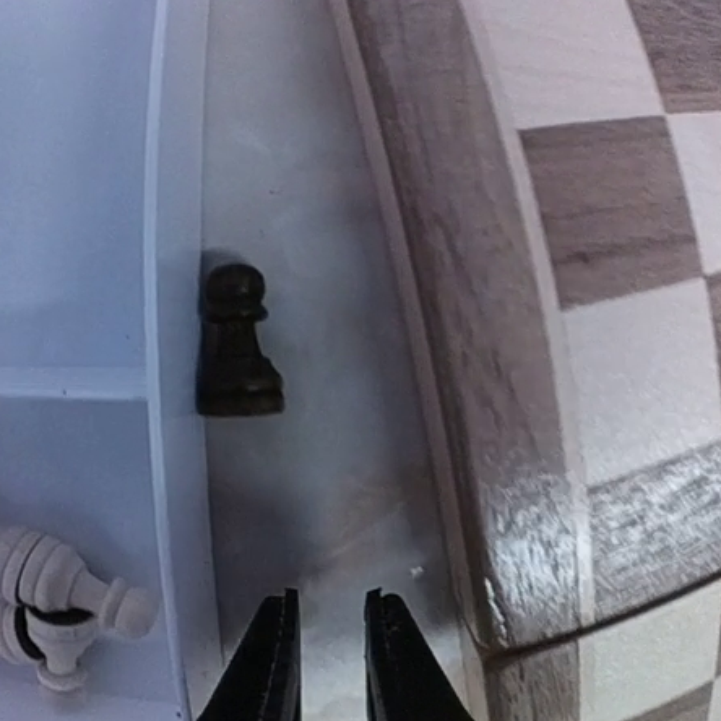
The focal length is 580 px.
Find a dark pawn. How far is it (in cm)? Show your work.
Position in the image: (237, 380)
Endpoints: (240, 263), (240, 416)
Size in the image = 416 − 263 = 153 px
Real size ≈ 2.9 cm
Distance from the camera = focal length × real size ÷ size in the image = 580 × 2.9 ÷ 153 = 11.0 cm
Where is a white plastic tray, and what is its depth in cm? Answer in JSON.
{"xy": [4, 220], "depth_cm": 10.8}
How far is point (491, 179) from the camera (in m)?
0.09
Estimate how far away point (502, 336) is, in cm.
8.7
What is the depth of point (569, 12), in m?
0.09
